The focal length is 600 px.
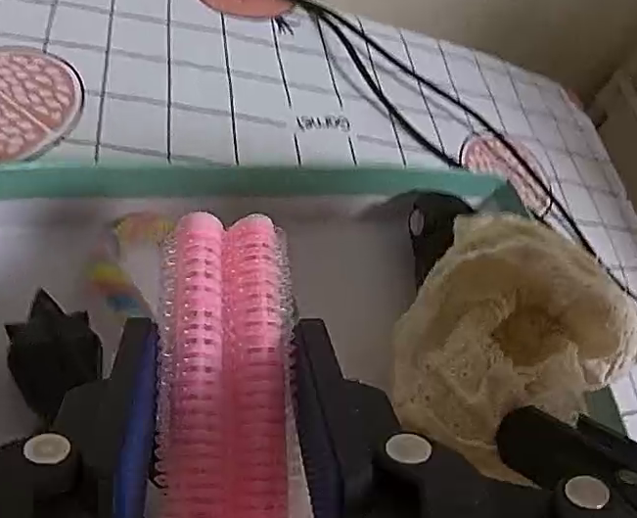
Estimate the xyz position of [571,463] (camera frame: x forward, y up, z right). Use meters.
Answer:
(0.145, -0.055, 0.069)

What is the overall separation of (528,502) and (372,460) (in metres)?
0.024

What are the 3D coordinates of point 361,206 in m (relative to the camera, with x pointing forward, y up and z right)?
(0.244, 0.021, 0.018)

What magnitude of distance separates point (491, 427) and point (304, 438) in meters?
0.089

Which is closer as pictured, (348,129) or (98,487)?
(98,487)

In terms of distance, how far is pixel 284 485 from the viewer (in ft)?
0.342

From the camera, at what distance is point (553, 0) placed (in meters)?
0.416

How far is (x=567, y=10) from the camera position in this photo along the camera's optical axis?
424 mm

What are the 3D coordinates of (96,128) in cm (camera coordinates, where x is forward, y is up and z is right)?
(22.3, 5.1, -8.8)

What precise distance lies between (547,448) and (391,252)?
0.380ft

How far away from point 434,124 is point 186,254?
0.755ft

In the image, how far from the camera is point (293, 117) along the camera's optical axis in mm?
274

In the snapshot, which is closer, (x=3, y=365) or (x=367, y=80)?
(x=3, y=365)

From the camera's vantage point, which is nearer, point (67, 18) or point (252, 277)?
point (252, 277)

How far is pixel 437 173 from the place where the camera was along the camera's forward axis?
0.821 ft

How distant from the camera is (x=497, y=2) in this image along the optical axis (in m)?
0.413

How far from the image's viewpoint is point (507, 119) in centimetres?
35.3

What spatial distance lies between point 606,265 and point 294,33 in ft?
0.720

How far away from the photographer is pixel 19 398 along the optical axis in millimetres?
157

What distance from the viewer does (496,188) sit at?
0.884ft

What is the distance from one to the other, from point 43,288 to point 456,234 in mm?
130

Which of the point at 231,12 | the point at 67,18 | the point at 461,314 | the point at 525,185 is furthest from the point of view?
the point at 525,185

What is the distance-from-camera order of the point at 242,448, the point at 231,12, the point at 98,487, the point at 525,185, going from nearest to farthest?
the point at 98,487 < the point at 242,448 < the point at 231,12 < the point at 525,185
